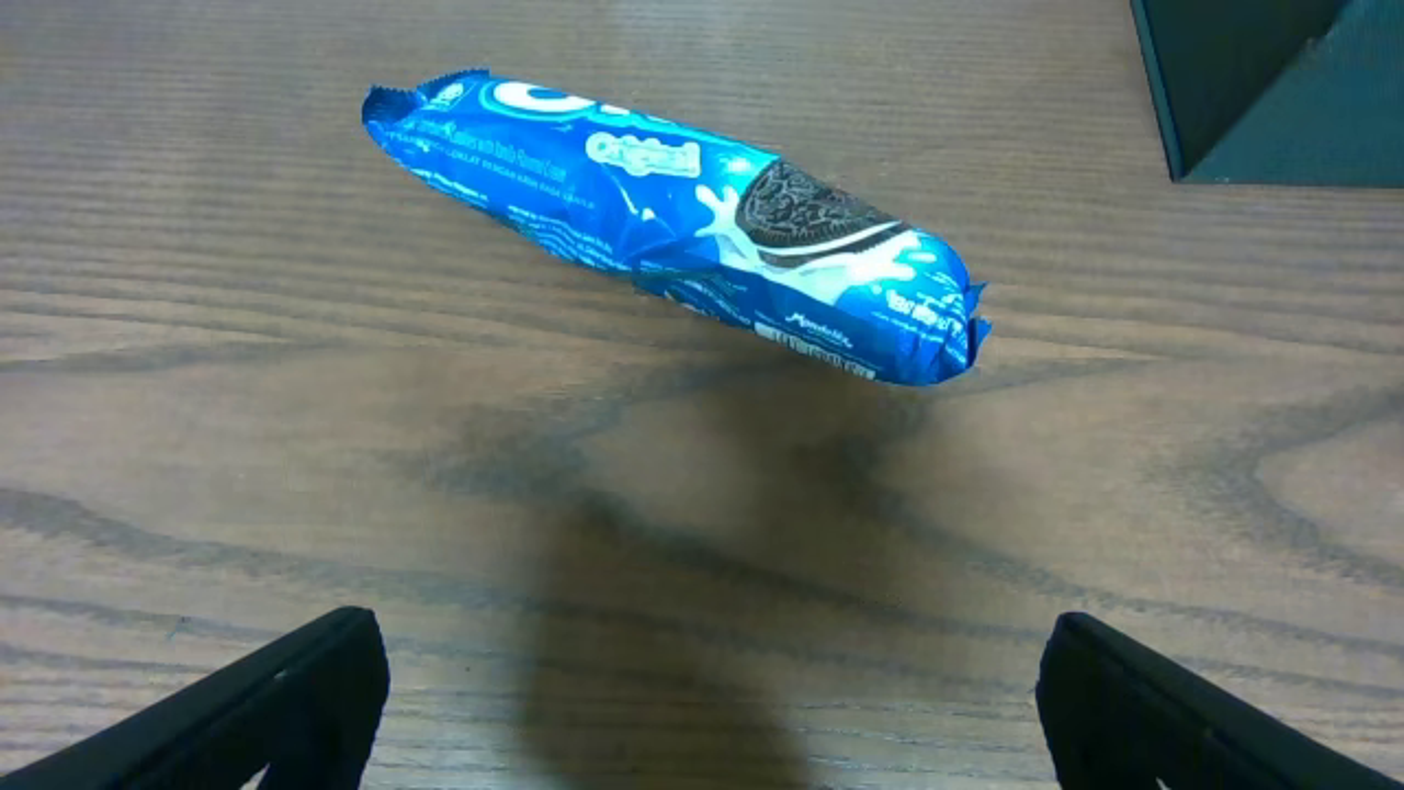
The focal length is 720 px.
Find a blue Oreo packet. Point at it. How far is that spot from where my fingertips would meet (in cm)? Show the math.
Where the fingertips would meet: pixel (700, 648), depth ≈ 9.5 cm
Blue Oreo packet: pixel (650, 198), depth ≈ 19.4 cm
Forward = object depth − fingertip depth = 19.4 − 9.5 = 9.9 cm
Right of the fingertips ≈ -1.5 cm
Down from the fingertips ≈ -8.7 cm
Straight-line distance = √(forward² + right² + down²) = √(9.9² + (-1.5)² + (-8.7)²) = 13.3 cm
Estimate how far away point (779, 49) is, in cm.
26.0
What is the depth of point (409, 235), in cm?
23.4
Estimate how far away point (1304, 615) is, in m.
0.188
